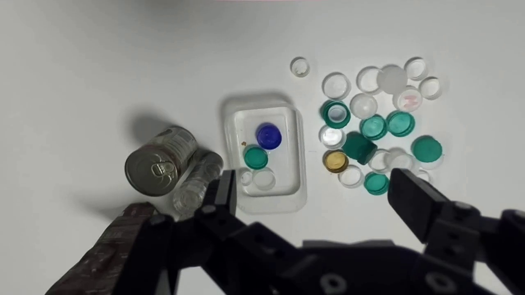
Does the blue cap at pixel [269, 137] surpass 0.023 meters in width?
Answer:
yep
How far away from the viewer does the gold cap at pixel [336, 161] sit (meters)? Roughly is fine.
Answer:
0.47 meters or so.
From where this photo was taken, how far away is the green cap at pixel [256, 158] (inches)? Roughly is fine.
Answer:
The depth is 19 inches.
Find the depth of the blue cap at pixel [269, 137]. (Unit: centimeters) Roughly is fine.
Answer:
Its depth is about 46 centimeters.
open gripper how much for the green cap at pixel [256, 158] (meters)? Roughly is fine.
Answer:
It measures about 0.04 meters.
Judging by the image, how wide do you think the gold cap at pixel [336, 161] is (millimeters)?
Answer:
Best guess: 43 millimeters.
